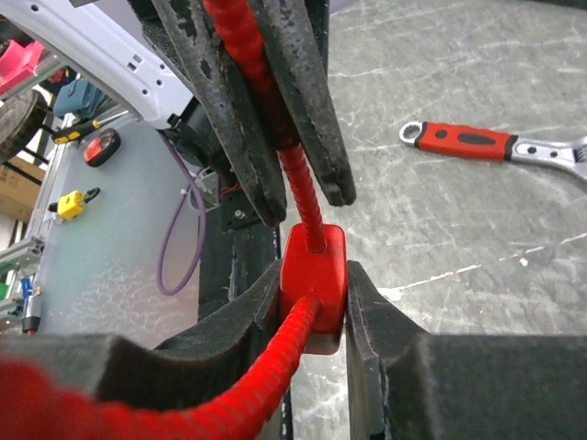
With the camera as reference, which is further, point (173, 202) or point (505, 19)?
point (173, 202)

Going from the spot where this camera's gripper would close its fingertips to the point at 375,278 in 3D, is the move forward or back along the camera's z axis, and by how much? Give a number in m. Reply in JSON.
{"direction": "forward", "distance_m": 0.269}

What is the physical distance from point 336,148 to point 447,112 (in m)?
0.456

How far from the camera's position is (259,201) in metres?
0.065

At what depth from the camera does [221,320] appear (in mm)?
90

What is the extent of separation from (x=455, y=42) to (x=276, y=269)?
50.1cm

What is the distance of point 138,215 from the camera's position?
0.682m

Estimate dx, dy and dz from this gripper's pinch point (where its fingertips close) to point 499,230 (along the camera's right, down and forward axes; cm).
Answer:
(19.2, -0.8, 22.1)

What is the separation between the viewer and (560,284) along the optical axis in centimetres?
32.3

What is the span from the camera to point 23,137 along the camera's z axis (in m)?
1.587

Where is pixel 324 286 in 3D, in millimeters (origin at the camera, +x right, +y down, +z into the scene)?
(9, 19, 114)

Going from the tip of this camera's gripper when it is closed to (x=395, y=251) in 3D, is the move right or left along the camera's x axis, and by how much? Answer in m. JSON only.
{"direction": "right", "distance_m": 0.100}

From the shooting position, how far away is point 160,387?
0.155 feet

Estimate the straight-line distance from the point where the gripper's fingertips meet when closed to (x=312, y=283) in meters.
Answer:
0.034

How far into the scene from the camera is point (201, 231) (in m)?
0.569

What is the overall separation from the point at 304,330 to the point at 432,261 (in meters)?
0.335

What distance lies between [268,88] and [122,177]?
76.8 cm

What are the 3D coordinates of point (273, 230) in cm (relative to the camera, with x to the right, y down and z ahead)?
(-2.4, 1.3, 51.8)

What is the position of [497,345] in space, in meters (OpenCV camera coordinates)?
(0.017, 0.011, 0.032)

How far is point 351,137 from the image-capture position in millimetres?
523

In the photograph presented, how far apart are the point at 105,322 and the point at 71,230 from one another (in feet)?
0.828

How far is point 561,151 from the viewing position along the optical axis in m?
0.361

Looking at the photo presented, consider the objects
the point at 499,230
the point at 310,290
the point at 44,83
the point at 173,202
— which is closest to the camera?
the point at 310,290

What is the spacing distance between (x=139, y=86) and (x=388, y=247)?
0.315 meters

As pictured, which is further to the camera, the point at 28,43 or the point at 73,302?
the point at 28,43

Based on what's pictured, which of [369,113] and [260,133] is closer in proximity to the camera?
[260,133]

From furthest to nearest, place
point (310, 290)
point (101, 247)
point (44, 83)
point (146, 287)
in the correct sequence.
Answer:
point (44, 83), point (101, 247), point (146, 287), point (310, 290)
